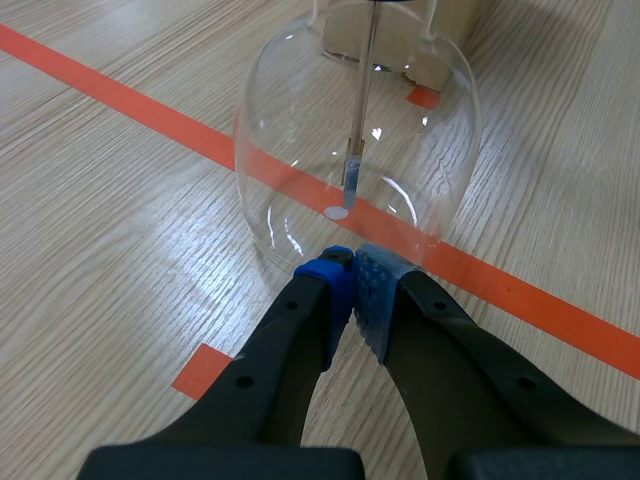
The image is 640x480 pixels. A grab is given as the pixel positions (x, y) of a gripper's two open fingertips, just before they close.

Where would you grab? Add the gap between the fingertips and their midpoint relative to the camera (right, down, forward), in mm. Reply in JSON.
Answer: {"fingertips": [[293, 110], [424, 144]], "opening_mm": 46, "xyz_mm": [12, -41, 133]}

